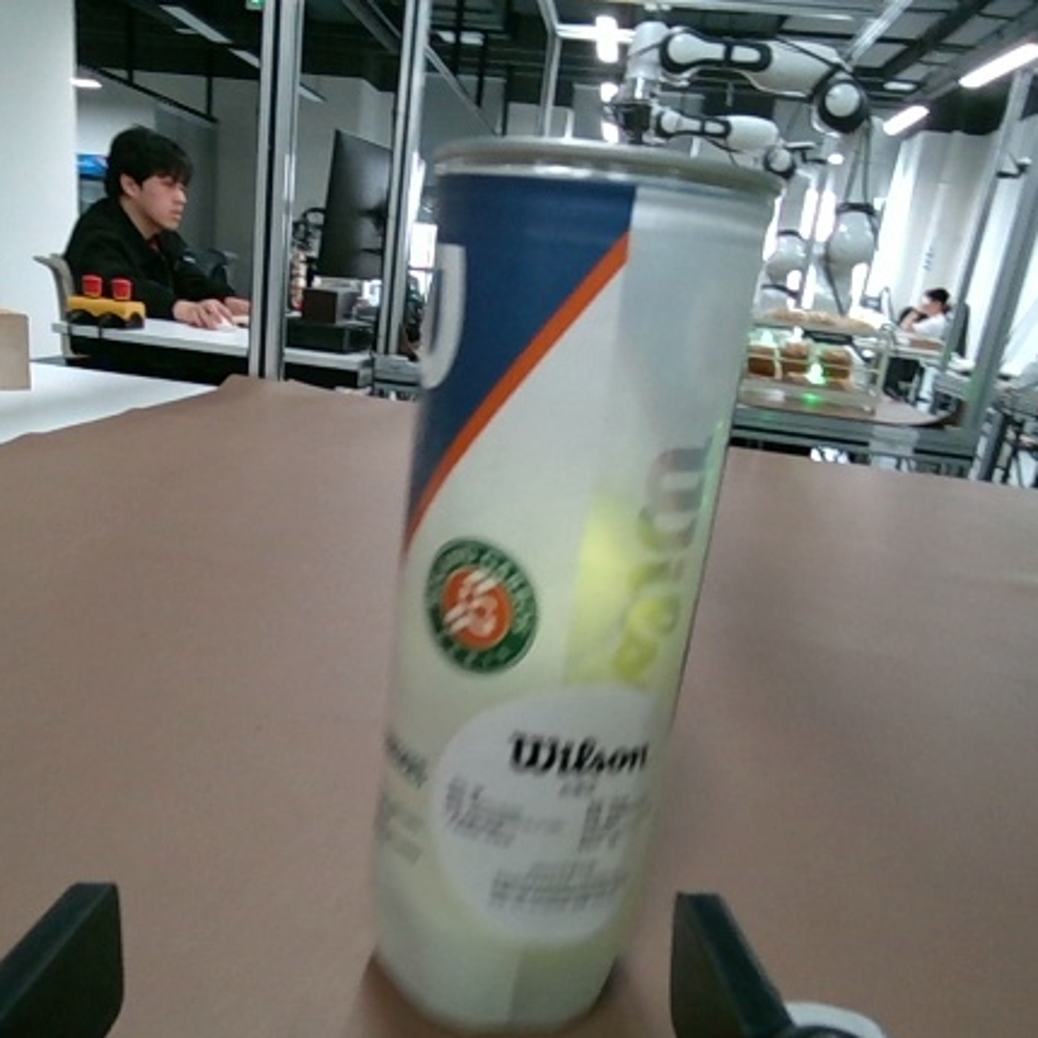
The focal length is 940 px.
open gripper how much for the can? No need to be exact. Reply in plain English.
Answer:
For the can, the width is 7 centimeters.
